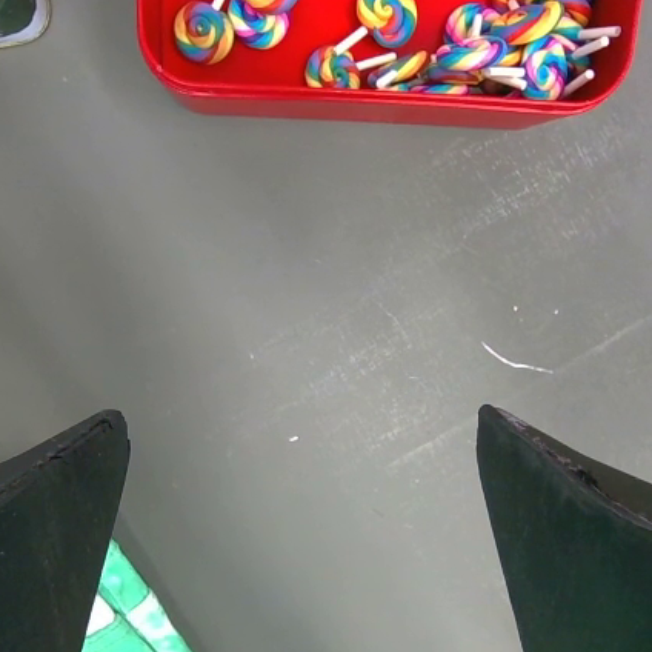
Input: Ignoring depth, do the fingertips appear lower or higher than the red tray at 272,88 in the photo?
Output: Lower
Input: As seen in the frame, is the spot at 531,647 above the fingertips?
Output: No
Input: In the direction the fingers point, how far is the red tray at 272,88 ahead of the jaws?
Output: 0.134m
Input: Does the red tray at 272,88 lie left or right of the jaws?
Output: Left
